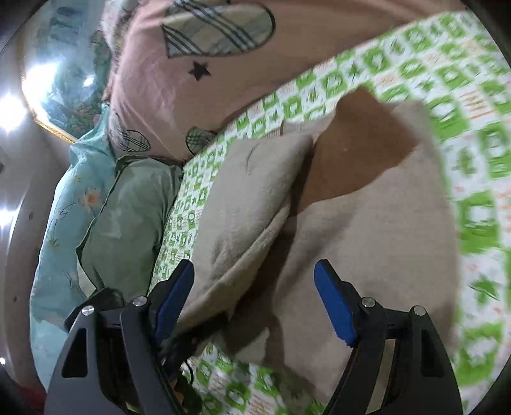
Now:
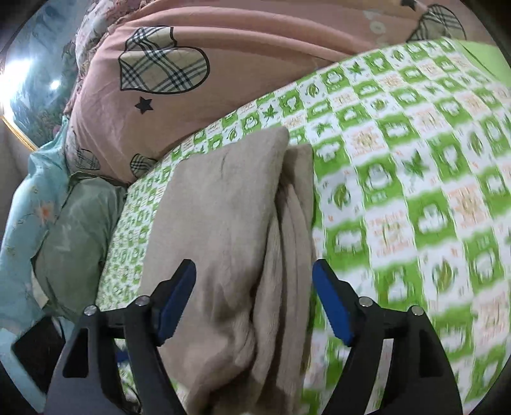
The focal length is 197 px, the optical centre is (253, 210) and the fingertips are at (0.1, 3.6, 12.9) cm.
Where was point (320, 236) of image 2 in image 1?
[451, 210]
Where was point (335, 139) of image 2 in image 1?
[445, 98]
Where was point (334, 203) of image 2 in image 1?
[460, 172]
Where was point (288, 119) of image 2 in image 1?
[379, 78]
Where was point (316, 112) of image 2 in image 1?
[409, 70]
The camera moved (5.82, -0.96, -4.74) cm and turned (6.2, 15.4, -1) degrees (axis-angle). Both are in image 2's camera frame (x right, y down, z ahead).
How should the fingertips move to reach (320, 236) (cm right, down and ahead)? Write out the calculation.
In image 1: (451, 210)
Lens distortion: too large to triangulate
Depth by eye ≈ 17.3 cm
Right of the camera ≈ 6.2 cm
Down from the camera ≈ 2.4 cm
Offset = (right, down, depth) - fingertips = (6.2, 2.4, 17.3) - (0.1, 3.6, 12.9) = (6.1, -1.2, 4.4) cm
Between the fingers? no
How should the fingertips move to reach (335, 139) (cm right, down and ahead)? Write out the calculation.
In image 1: (445, 98)
Lens distortion: too large to triangulate
Depth by eye ≈ 18.8 cm
Right of the camera ≈ 8.8 cm
Down from the camera ≈ -7.7 cm
Offset = (right, down, depth) - fingertips = (8.8, -7.7, 18.8) - (0.1, 3.6, 12.9) = (8.7, -11.3, 5.9) cm
Between the fingers? no
